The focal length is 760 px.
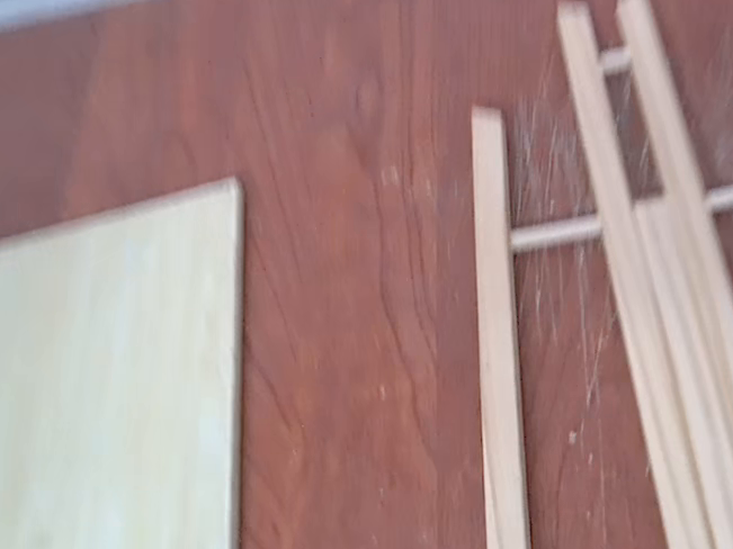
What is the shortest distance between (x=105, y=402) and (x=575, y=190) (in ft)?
0.774

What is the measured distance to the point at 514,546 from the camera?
0.284 metres

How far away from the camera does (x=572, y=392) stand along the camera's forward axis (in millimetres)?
305

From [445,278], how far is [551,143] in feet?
0.259

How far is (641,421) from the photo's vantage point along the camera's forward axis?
290 millimetres

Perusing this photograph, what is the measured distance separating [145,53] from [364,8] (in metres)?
0.140

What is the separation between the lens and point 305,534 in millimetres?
323

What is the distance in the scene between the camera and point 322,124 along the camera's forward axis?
40.1 centimetres

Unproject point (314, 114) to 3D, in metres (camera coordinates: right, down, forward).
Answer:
(-0.026, -0.082, 0.405)

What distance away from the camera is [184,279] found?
0.388 m

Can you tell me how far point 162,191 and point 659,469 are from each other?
280 millimetres

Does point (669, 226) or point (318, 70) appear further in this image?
point (318, 70)

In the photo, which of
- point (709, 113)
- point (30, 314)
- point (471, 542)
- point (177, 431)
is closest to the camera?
point (471, 542)

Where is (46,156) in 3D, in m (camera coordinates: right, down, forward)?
(-0.182, -0.067, 0.459)

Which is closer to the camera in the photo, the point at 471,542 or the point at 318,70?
the point at 471,542

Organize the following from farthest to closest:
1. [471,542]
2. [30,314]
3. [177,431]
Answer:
1. [30,314]
2. [177,431]
3. [471,542]

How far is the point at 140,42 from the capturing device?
1.553 ft

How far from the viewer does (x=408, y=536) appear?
30.8 centimetres

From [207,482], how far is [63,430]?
0.082 m

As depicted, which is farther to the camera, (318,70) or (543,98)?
(318,70)

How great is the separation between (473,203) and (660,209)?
85mm

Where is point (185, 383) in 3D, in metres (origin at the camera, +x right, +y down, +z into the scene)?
(-0.080, 0.043, 0.365)

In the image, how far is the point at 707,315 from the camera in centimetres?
28.7
